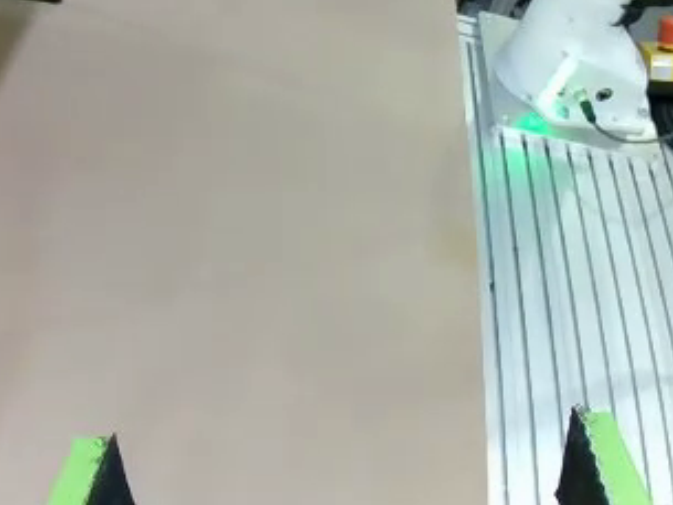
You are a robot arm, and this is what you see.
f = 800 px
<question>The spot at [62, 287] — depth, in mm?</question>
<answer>523 mm.</answer>
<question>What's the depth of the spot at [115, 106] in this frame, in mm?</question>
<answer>635 mm.</answer>
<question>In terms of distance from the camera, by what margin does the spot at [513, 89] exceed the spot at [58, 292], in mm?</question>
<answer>469 mm.</answer>
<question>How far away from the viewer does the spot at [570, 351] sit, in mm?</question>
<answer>775 mm.</answer>
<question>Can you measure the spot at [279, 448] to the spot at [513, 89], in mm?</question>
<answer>650 mm.</answer>
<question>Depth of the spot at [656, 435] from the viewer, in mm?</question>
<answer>734 mm.</answer>
